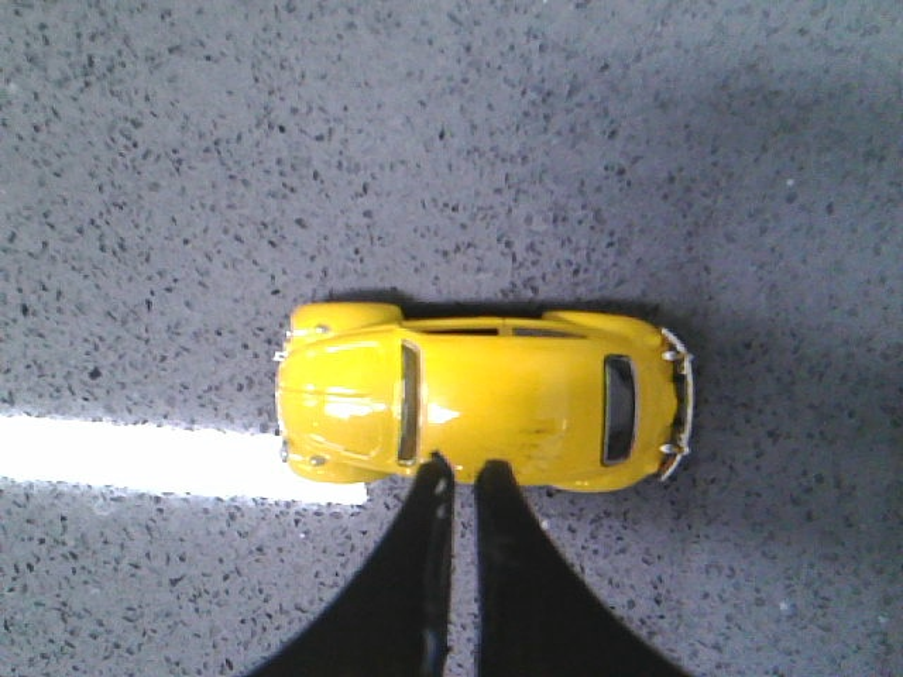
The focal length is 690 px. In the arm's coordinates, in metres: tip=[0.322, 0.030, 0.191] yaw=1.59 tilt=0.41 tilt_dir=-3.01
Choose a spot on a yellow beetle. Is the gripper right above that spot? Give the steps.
Yellow beetle: at (480, 408)
Going straight down, the gripper lands at: (472, 448)
Offset right in the picture ≈ 0.003 m
Offset up in the picture ≈ 0.014 m
Picture right, in the arm's axes = (cos(yaw), sin(yaw)) = (cos(1.59), sin(1.59)) = (-0.019, 1.000)
Picture up, in the arm's axes = (-sin(yaw), cos(yaw)) = (-1.000, -0.019)
Move = offset right × picture right + offset up × picture up = 0.003 × (-0.019, 1.000) + 0.014 × (-1.000, -0.019) = (-0.014, 0.003) m
Goal = tip + move = (0.322, 0.030) + (-0.014, 0.003) = (0.308, 0.033) m
Distance to move = √((-0.014)² + 0.003²) = 0.014 m
Lined up (within 0.02 m)? 0.014 < 0.02, so yes
